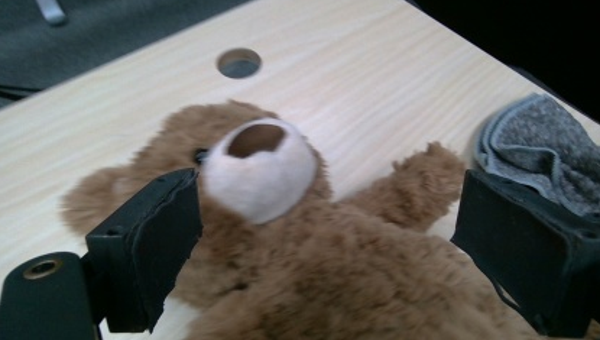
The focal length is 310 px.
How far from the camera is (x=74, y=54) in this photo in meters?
1.231

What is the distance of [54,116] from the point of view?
0.995 ft

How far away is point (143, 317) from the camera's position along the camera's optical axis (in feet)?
0.212

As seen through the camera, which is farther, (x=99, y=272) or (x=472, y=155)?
(x=472, y=155)

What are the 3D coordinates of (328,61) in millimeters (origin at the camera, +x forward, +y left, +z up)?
(360, -33, 125)

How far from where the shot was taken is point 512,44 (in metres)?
0.906

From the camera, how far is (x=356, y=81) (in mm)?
346

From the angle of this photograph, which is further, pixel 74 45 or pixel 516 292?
pixel 74 45

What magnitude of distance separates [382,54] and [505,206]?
1.093 feet

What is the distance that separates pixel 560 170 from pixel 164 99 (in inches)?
14.68

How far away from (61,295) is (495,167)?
29.5cm

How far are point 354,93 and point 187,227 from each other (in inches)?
11.18

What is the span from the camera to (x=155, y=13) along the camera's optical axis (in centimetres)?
137.9

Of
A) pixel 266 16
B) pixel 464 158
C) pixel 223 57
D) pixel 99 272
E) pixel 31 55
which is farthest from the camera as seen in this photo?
pixel 31 55

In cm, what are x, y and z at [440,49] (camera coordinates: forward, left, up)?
(38.0, -17.1, 14.6)

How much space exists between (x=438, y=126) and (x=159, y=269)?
0.311 meters

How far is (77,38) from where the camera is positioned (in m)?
1.278

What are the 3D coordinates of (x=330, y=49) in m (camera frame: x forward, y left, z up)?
(0.371, -0.036, 0.142)

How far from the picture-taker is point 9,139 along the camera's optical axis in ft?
0.945

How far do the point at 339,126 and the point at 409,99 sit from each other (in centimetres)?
8.9

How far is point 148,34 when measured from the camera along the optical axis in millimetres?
1313

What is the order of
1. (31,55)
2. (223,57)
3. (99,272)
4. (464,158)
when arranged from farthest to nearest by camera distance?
(31,55) > (223,57) > (464,158) > (99,272)

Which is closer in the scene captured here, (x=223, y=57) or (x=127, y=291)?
(x=127, y=291)
